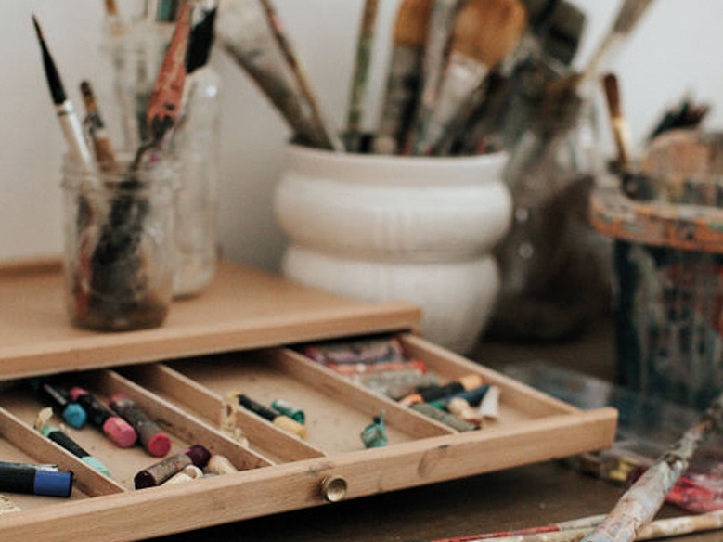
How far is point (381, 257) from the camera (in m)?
1.000
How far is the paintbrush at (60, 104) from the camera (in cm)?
82.3
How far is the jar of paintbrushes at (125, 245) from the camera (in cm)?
82.7
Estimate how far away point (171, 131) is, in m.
0.937
